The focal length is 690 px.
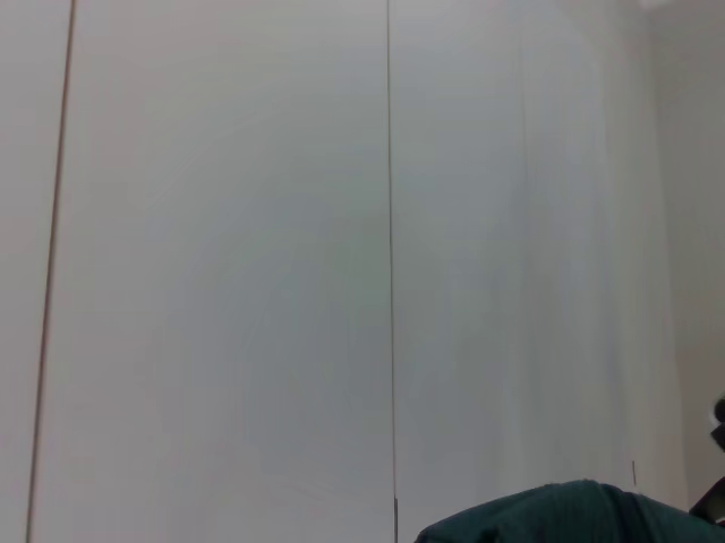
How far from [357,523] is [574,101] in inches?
34.89

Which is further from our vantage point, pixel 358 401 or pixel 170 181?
pixel 358 401

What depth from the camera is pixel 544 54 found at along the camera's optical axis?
114.5 cm

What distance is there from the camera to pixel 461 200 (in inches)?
34.25

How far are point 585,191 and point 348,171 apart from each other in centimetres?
65.2

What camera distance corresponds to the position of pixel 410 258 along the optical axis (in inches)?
30.10

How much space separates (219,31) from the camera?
1.940 ft

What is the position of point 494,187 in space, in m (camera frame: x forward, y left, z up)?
(0.945, -0.191, 0.120)

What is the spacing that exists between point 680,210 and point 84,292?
1.439 meters

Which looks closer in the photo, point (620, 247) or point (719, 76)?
point (620, 247)

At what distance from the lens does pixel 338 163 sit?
0.690 m

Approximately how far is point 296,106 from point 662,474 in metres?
1.058

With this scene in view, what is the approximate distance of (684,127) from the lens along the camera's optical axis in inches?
63.08

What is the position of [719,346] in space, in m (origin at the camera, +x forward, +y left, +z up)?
(1.463, -0.765, -0.151)

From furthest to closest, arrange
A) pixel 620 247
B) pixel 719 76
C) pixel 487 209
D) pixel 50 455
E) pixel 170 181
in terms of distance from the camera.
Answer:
1. pixel 719 76
2. pixel 620 247
3. pixel 487 209
4. pixel 170 181
5. pixel 50 455

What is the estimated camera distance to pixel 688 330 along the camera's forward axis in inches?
59.25

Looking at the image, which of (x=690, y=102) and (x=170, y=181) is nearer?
(x=170, y=181)

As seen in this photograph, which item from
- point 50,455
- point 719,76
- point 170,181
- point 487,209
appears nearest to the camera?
point 50,455

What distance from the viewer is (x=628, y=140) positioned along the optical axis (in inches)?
56.56

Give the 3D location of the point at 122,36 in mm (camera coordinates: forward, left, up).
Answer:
(517, 172, 177)

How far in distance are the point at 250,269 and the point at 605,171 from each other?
93.1 cm

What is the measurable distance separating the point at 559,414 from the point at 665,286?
2.111 feet

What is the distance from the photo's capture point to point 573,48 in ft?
4.123
